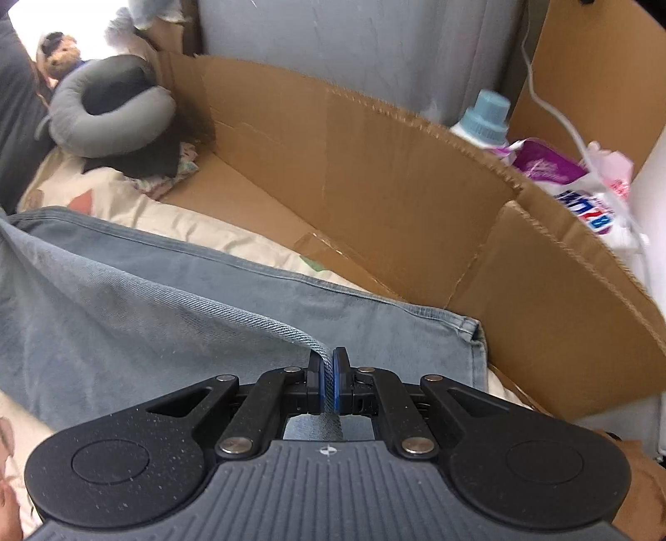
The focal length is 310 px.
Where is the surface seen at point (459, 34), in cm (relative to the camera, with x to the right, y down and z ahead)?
(14.0, -27.1, 23.3)

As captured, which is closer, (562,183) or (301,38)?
(562,183)

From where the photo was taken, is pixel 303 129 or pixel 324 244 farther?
pixel 324 244

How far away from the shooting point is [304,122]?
0.34m

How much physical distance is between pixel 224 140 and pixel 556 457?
1.952ft

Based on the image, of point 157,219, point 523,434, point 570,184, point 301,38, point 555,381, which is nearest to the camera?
point 523,434

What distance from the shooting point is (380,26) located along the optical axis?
0.24 metres

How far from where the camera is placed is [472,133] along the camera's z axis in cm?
28.2

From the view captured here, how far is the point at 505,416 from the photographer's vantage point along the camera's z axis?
0.199ft

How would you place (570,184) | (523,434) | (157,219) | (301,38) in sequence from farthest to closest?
1. (157,219)
2. (301,38)
3. (570,184)
4. (523,434)

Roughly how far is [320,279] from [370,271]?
74 millimetres

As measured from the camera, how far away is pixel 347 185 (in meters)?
0.35

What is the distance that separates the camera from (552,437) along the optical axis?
1.97 inches

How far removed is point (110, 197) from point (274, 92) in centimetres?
31.3

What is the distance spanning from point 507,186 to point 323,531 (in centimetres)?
24.3

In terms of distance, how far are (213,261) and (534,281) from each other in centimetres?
35.1

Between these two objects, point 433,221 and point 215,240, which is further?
point 215,240

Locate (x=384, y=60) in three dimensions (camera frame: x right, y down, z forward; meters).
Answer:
(0.058, -0.240, 0.267)

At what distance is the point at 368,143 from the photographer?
0.29 metres

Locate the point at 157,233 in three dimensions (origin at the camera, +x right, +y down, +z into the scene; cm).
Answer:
(-24.9, -7.1, 39.0)

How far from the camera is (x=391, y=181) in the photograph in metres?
0.29

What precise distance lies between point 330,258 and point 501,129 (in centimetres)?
27.3

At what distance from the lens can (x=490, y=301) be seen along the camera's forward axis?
27.4 centimetres
